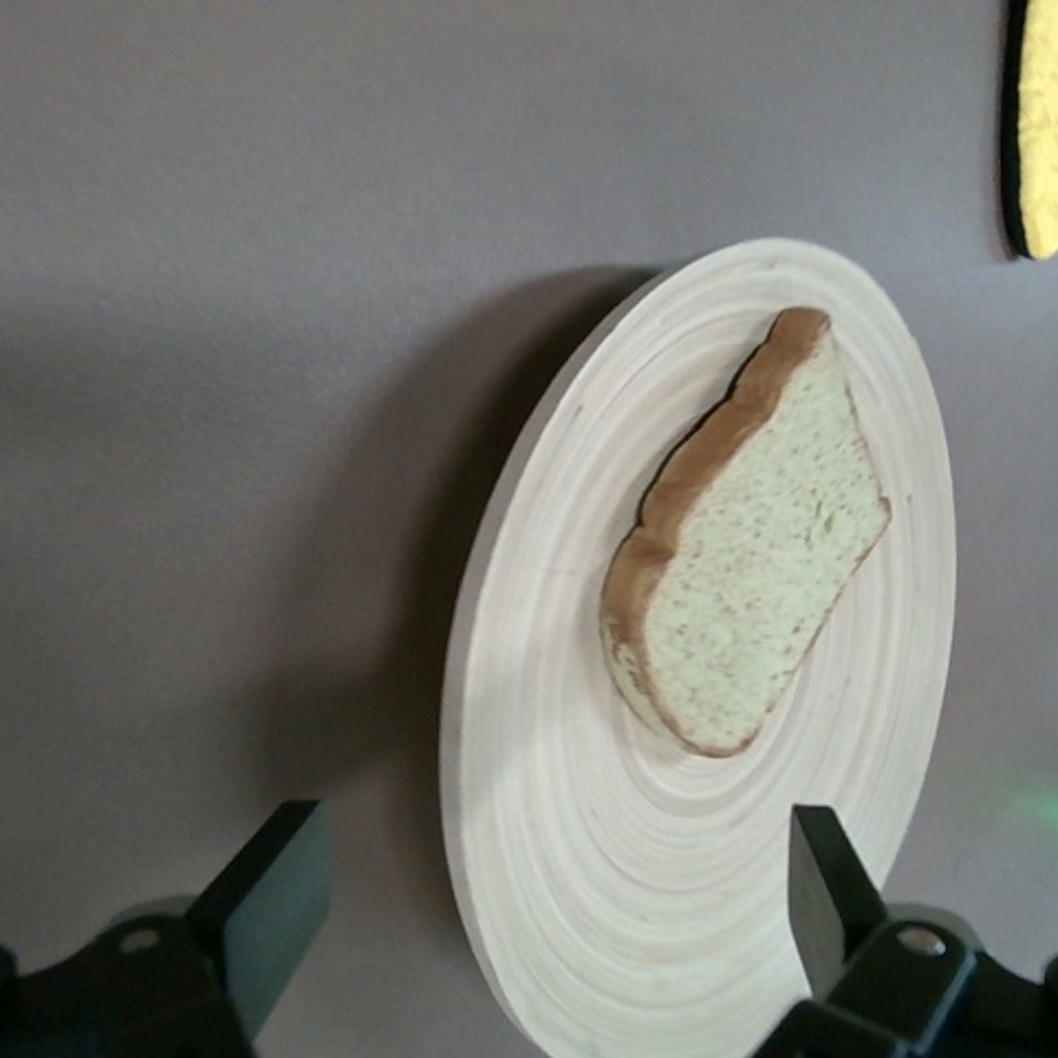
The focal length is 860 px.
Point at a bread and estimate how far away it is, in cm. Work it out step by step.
Location: (763, 512)
Edges: (639, 716), (845, 380)
Span in pixels = √((845 − 639)² + (716 − 380)²) = 394 px
Actual span ≈ 14.5 cm
Distance from the camera = focal length × actual span ÷ span in pixels = 860 × 14.5 ÷ 394 = 31.6 cm
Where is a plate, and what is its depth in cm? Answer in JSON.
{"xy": [616, 858], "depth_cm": 29.4}
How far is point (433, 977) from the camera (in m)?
0.270
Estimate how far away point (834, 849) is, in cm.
13.4
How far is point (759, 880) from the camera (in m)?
0.364
